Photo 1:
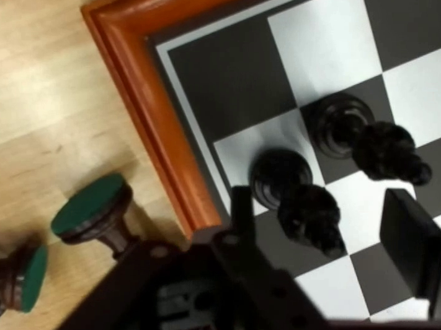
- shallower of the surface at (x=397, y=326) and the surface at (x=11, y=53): The surface at (x=397, y=326)
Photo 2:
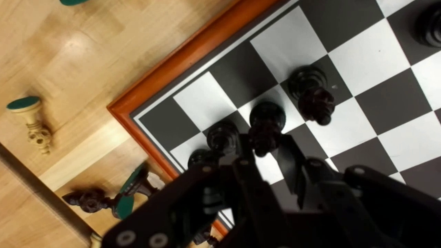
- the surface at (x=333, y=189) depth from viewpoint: 3.9 in
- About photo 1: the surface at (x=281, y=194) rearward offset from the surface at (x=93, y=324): 3.7 in
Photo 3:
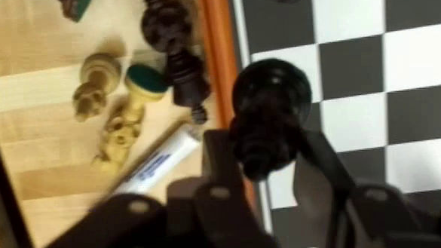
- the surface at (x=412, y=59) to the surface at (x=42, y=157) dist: 10.4 in
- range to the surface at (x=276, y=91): 7.3 in
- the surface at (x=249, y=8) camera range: 13.1 in
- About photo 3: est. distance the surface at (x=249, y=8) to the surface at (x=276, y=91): 6.3 in
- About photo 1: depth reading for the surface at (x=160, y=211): 8.7 in
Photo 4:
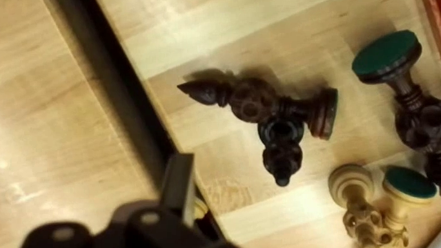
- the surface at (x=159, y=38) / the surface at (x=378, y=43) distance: 4.9 in
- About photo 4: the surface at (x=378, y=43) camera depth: 10.1 in
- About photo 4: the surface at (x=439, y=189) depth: 10.9 in
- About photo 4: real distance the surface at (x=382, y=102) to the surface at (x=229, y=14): 4.1 in
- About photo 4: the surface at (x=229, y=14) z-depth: 10.6 in
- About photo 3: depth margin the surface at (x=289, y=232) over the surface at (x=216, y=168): 10.6 in
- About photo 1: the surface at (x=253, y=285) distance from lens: 3.8 in
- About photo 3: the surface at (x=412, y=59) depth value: 13.8 in
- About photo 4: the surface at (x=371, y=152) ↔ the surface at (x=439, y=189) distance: 1.7 in
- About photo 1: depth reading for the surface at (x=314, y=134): 7.5 in
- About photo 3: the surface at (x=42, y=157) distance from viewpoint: 15.9 in
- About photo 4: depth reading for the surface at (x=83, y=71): 11.6 in
